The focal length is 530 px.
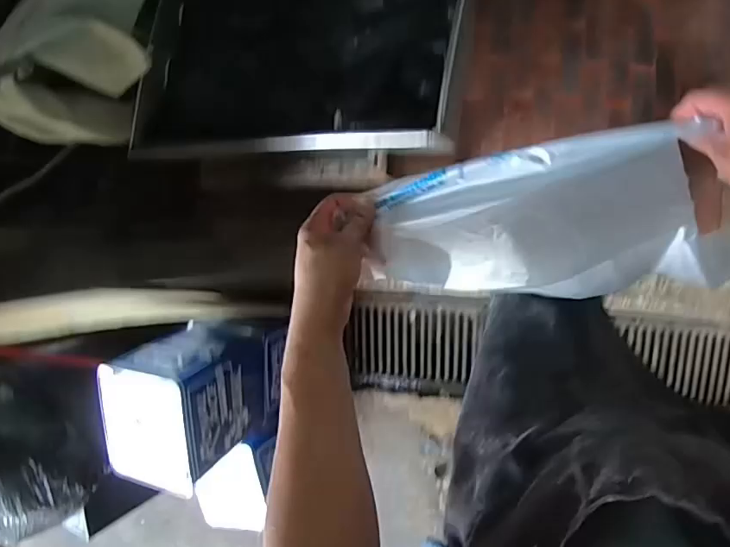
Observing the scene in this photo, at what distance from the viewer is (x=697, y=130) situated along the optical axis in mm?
359

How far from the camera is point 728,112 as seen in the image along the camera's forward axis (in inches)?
12.76

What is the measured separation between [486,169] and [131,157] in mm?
778

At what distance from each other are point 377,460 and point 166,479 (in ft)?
2.373

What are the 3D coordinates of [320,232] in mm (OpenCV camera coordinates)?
(-42, -39, 495)

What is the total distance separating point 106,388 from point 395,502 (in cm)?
93.3

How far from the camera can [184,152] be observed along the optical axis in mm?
925

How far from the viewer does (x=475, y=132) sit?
126.1 centimetres

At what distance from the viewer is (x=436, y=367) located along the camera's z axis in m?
1.445

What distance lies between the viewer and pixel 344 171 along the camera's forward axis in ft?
3.059

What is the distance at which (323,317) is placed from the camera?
18.35 inches

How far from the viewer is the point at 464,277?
58.6cm

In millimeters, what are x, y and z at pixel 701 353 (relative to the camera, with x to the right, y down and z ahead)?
(913, 201, 1235)

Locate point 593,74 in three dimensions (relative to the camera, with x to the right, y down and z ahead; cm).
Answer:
(50.3, -49.9, 113.2)

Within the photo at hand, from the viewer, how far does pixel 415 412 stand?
146.5 cm
